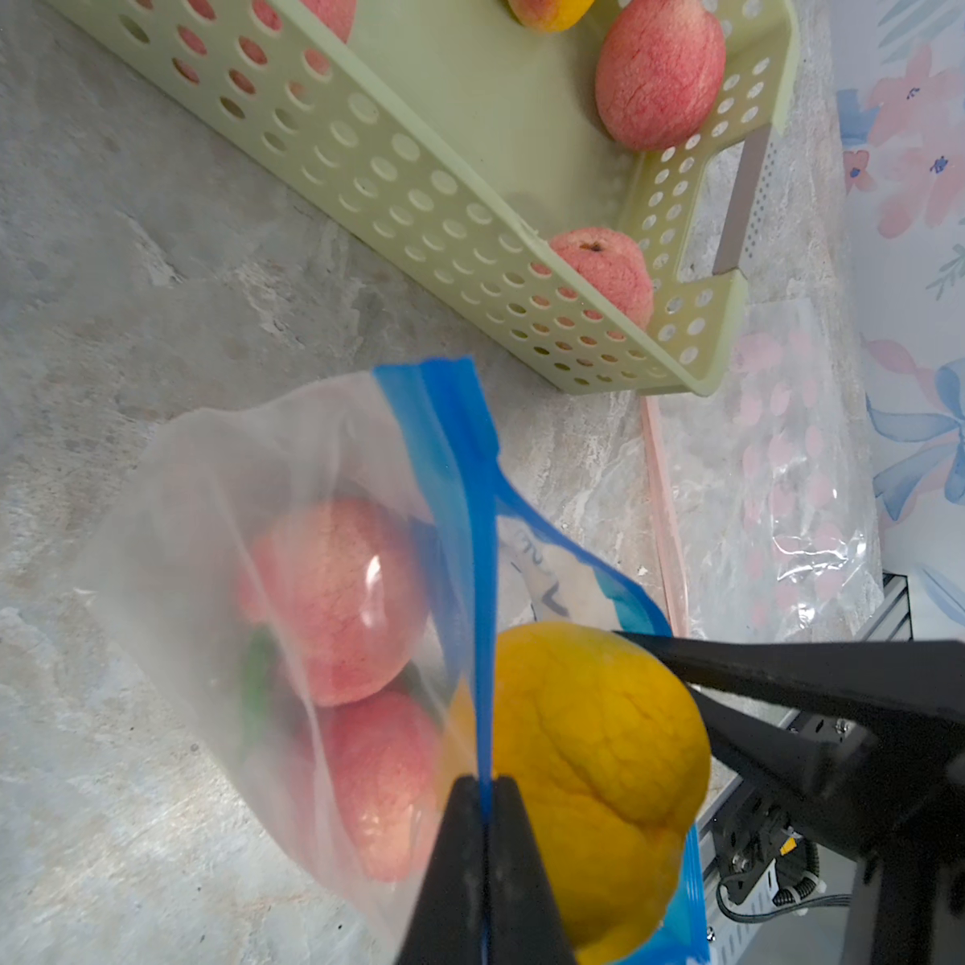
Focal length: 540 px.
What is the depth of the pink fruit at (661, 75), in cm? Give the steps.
Actual size ≈ 6.4 cm
Edge pixels: (596, 75), (724, 75)
Size in the image = 724 − 596 = 128 px
Depth = focal length × actual size ÷ size in the image = 540 × 6.4 ÷ 128 = 27.0 cm
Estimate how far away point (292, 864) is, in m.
0.22
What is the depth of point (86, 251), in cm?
17.4
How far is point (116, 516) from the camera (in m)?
0.18
